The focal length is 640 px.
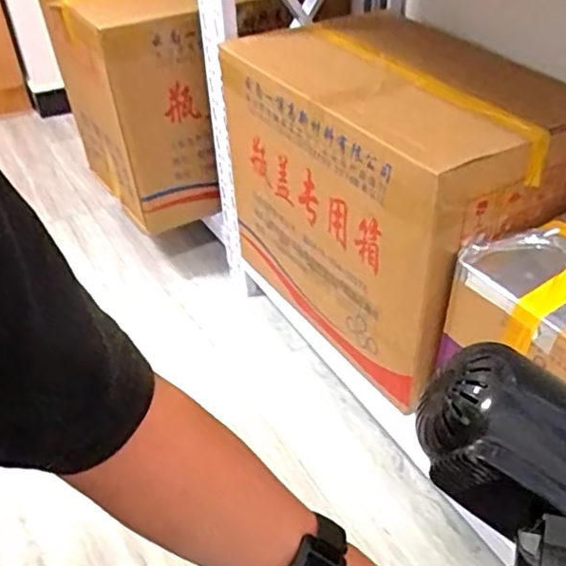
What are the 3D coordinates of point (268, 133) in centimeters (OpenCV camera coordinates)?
(-2.2, -25.3, 112.7)

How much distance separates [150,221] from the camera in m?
1.501

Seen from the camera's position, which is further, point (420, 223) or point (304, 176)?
point (304, 176)

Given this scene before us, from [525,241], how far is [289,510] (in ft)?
2.002

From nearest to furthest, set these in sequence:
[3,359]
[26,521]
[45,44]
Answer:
1. [3,359]
2. [26,521]
3. [45,44]

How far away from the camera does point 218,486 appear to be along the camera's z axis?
1.242 feet

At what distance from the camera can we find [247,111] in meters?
1.176

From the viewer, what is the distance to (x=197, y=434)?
15.48 inches

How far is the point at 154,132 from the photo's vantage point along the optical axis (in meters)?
1.377

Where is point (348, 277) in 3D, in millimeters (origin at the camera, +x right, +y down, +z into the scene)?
(108, -8, 1051)

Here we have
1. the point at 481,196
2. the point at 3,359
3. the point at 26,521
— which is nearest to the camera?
the point at 3,359

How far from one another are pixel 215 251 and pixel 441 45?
72.8 centimetres

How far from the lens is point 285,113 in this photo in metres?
1.053

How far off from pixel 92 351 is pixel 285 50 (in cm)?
97.3

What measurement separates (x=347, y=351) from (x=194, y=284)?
0.596 metres

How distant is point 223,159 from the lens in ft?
4.540

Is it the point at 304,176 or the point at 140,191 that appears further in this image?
the point at 140,191

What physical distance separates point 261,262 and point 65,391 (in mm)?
1039

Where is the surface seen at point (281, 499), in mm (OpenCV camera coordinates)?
(-1, 139, 402)

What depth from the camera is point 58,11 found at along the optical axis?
144.5cm

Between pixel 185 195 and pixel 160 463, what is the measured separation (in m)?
1.170

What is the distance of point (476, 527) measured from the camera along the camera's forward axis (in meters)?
1.012

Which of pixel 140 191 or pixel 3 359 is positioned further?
pixel 140 191
